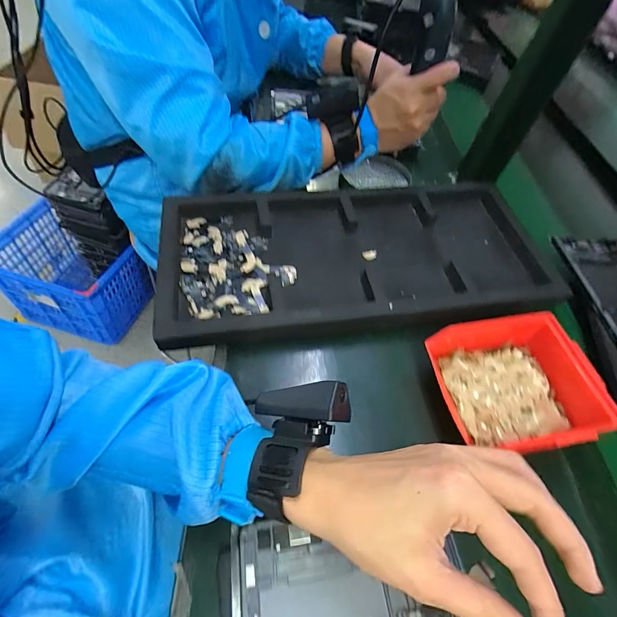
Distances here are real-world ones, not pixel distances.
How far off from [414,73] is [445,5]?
2.71 inches

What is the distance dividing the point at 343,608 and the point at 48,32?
2.364 feet

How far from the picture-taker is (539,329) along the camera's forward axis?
1.241 ft

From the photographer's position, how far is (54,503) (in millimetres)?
357

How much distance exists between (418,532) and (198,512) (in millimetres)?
141

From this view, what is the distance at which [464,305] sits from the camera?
0.413 metres

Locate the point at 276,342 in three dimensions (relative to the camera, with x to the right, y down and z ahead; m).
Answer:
(-0.036, 0.038, 0.405)

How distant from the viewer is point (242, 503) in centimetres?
24.2

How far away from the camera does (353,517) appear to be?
206mm

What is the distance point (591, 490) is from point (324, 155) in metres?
0.487

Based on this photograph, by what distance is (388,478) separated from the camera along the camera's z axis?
0.210 m

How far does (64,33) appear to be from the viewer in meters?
0.446

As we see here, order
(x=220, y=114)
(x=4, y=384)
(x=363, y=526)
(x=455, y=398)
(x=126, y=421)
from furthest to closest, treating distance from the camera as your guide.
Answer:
(x=220, y=114) > (x=455, y=398) > (x=126, y=421) > (x=4, y=384) > (x=363, y=526)

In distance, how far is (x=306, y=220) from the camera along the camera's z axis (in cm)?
49.7

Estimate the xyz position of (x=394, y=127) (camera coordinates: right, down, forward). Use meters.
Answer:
(0.114, -0.240, 0.481)

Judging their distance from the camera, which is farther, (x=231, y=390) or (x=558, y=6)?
(x=558, y=6)

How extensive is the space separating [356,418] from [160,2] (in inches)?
20.41

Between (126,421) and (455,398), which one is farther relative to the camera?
(455,398)

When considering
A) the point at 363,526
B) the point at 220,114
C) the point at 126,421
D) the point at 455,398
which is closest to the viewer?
the point at 363,526

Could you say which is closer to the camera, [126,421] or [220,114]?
[126,421]

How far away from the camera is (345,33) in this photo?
703 mm

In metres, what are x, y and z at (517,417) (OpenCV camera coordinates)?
(0.203, 0.106, 0.352)

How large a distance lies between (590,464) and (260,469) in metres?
0.322
